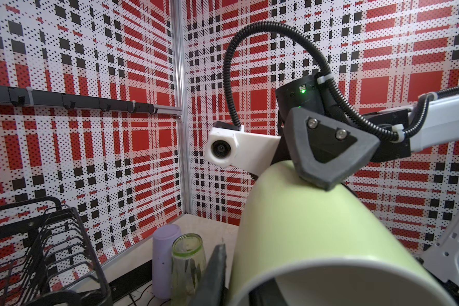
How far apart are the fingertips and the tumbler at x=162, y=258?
about 37.7 cm
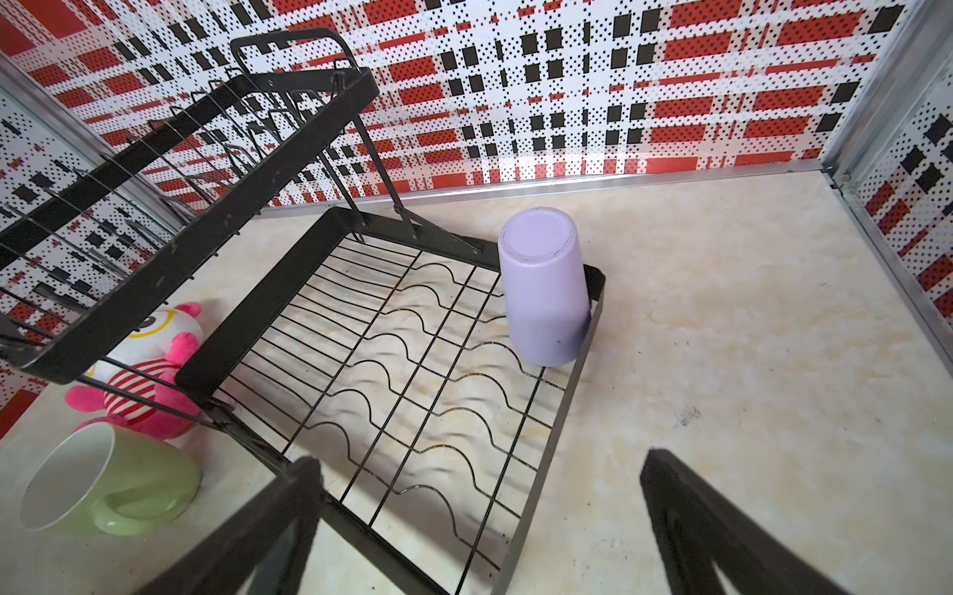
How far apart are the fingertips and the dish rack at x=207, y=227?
about 20.9 cm
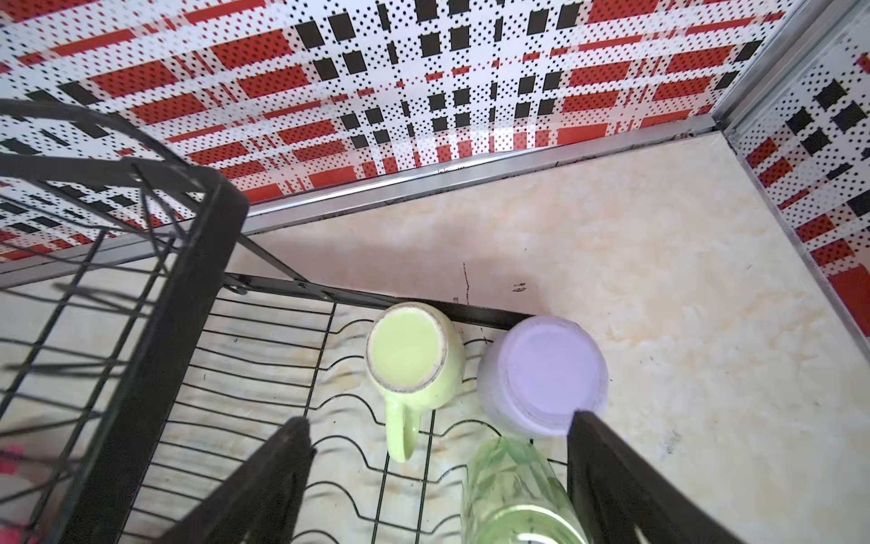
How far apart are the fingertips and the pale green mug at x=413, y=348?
about 12.3 cm
